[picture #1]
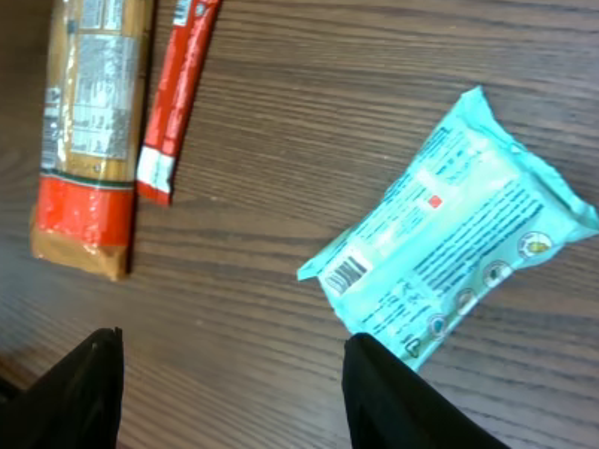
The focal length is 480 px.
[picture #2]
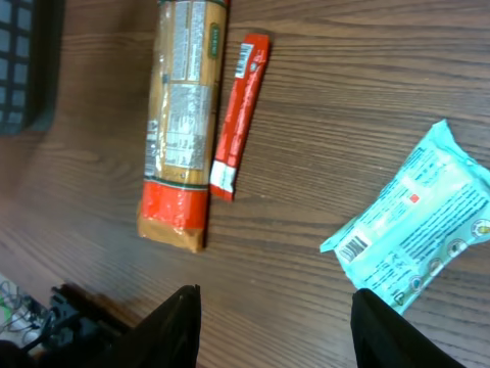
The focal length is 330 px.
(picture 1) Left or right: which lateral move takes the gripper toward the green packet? right
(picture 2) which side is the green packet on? right
